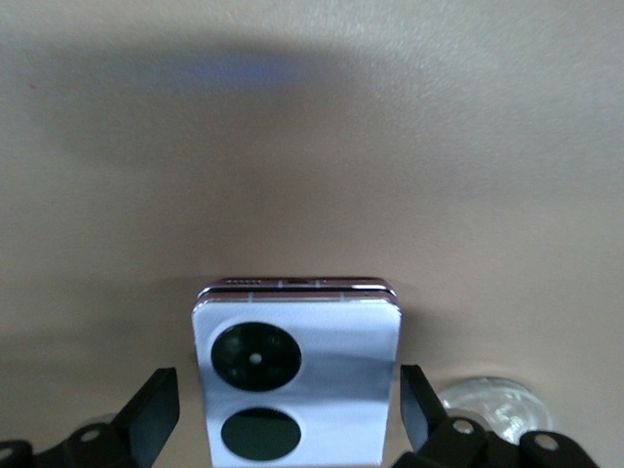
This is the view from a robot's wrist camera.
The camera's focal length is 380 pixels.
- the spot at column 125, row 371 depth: 0.15 meters
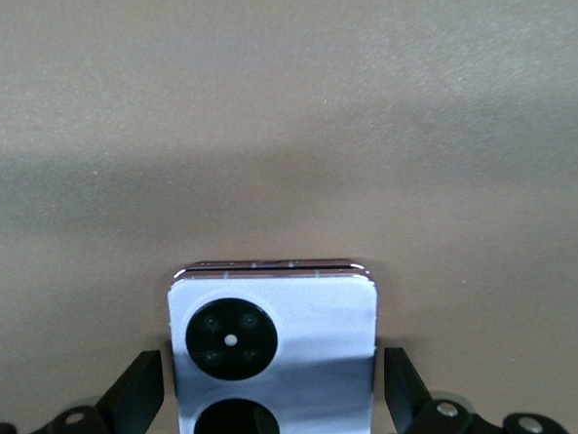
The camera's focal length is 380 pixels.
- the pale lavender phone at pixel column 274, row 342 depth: 0.13 meters
